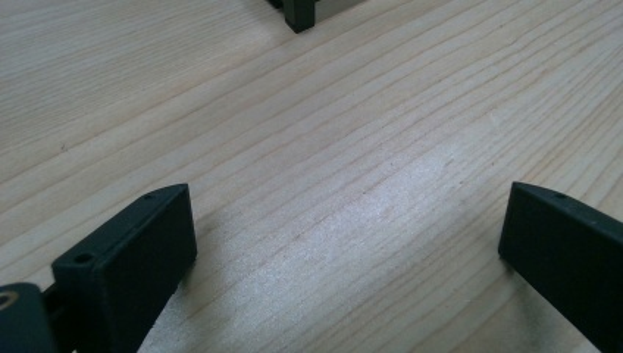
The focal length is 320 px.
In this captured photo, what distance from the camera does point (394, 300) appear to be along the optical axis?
112mm

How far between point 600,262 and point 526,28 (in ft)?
0.512

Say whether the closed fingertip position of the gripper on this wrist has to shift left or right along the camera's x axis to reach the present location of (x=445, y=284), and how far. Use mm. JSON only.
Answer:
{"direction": "right", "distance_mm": 38}

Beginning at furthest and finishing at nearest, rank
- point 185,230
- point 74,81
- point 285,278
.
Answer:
point 74,81 > point 285,278 > point 185,230

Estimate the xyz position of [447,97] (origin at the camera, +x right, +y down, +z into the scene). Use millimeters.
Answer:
(66, -38, 153)

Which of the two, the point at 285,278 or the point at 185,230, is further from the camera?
the point at 285,278

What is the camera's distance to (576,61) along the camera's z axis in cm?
16.1

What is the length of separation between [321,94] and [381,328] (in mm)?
103

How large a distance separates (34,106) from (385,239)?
0.175 meters

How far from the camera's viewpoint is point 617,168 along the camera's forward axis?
0.136 metres

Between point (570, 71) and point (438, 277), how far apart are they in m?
0.129

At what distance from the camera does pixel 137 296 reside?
2.60 inches

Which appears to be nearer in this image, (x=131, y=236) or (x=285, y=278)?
(x=131, y=236)

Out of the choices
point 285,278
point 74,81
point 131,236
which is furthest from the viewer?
point 74,81

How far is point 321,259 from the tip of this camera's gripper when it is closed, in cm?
2.6

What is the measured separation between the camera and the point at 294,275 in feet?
0.379

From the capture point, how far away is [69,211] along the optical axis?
0.420 feet

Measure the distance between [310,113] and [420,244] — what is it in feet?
0.242

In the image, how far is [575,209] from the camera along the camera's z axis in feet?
0.240

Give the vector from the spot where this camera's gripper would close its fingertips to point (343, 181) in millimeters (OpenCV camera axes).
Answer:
(3, -4, 19)

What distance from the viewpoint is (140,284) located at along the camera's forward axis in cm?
6.6

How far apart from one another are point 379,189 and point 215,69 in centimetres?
10.0

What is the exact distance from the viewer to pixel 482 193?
0.130m

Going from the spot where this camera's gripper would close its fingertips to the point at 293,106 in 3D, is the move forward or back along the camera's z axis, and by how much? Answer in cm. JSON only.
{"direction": "forward", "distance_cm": 3.6}

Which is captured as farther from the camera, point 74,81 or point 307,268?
point 74,81

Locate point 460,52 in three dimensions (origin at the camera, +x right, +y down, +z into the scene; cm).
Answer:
(7.8, -6.4, 16.4)

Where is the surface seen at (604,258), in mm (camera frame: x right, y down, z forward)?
(59, 17, 64)
